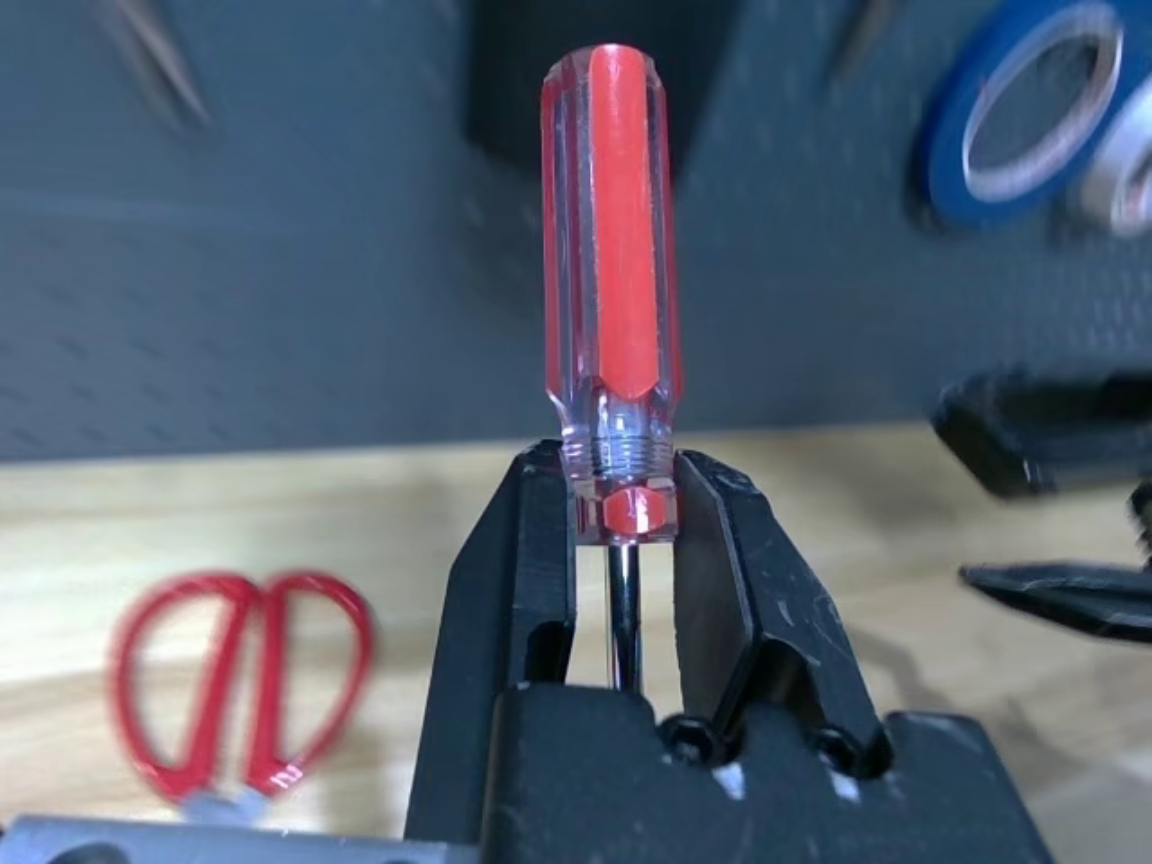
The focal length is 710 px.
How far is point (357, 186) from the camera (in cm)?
26.0
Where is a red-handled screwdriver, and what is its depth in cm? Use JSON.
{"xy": [609, 270], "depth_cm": 12.1}
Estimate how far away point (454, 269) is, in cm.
29.9
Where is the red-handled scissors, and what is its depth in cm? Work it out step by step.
Position in the image: (182, 782)
Edge pixels: (114, 697), (355, 697)
Size in pixels = 355 - 114 = 241 px
Actual size ~ 8.4 cm
Distance = focal length * actual size / size in pixels = 710 * 8.4 / 241 = 24.7 cm
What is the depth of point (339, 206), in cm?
26.2
